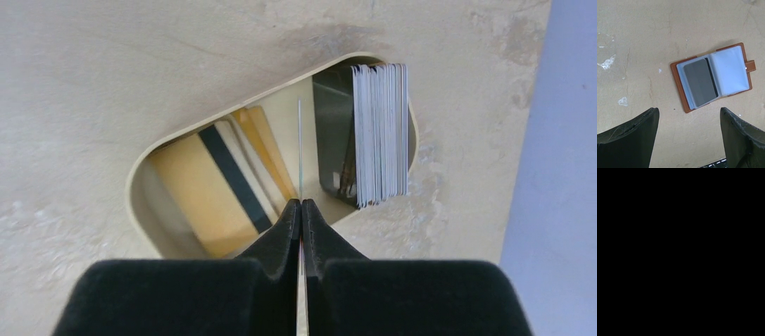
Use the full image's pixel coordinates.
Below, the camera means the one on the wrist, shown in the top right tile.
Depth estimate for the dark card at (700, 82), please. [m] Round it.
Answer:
0.29 metres.
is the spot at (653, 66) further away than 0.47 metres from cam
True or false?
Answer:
False.
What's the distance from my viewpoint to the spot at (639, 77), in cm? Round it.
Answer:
28 centimetres.
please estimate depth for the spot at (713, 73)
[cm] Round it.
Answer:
30 centimetres.
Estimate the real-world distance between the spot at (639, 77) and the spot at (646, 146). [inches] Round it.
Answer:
7 inches.
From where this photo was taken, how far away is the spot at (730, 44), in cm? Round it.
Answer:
32 centimetres.
